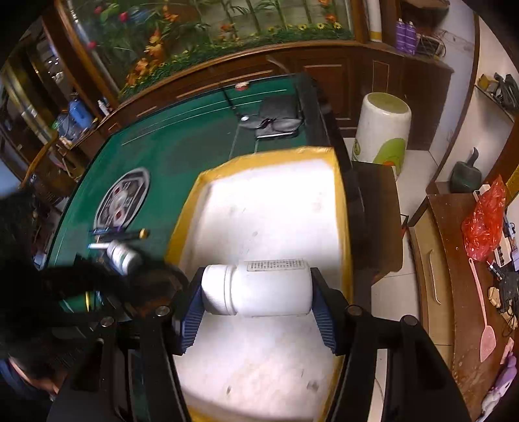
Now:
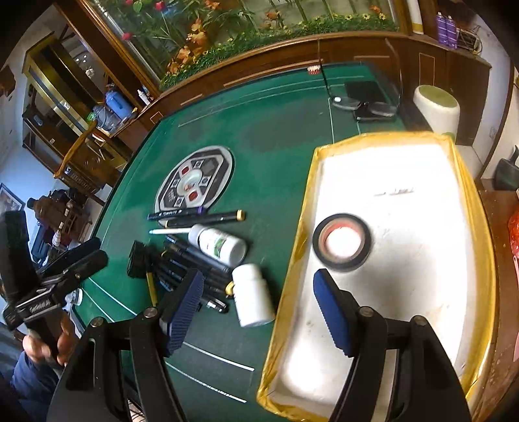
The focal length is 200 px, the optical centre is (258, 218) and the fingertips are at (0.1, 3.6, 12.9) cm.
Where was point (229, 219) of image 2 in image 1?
[135, 237]
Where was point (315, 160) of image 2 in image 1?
[197, 185]
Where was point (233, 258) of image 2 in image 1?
[129, 270]
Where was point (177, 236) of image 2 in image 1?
[104, 250]
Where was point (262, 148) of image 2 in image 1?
[176, 170]
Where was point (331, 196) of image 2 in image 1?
[211, 218]
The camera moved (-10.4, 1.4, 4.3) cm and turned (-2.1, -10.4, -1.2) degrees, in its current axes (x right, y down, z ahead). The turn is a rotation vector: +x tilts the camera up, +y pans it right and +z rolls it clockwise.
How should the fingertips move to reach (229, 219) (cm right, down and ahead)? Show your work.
In image 1: (135, 237)
Lens distortion: too large to triangulate
Depth by eye ≈ 26.8 cm
Right of the camera = (x - centre x) × depth / focal length = (229 - 258) × 26.8 / 200 = -3.9 cm
Down from the camera = (y - centre y) × depth / focal length = (219 - 218) × 26.8 / 200 = 0.1 cm
From the fingertips = (right, down, depth) - fingertips = (-3.9, 0.1, 26.8) - (0.1, 3.6, 12.9) = (-4.0, -3.5, 13.9) cm
Between the fingers? no
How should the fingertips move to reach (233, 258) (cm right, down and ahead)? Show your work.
In image 1: (129, 270)
Lens distortion: too large to triangulate
Depth by eye ≈ 22.2 cm
Right of the camera = (x - centre x) × depth / focal length = (233 - 258) × 22.2 / 200 = -2.8 cm
Down from the camera = (y - centre y) × depth / focal length = (258 - 218) × 22.2 / 200 = 4.4 cm
From the fingertips = (right, down, depth) - fingertips = (-2.8, 4.4, 22.2) - (0.1, 3.6, 12.9) = (-2.9, 0.8, 9.3) cm
Between the fingers? no
